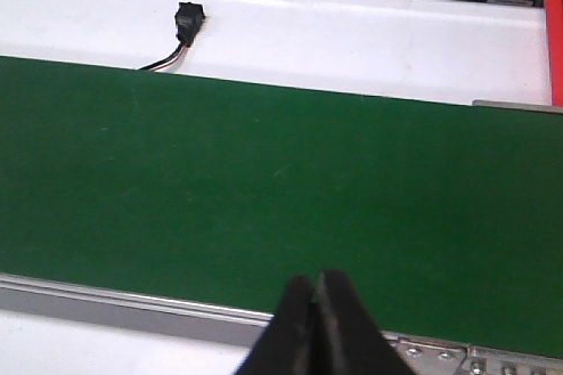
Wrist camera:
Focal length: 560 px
Input: Distance, please: fingertips to the green conveyor belt. (in mm)
Output: 229
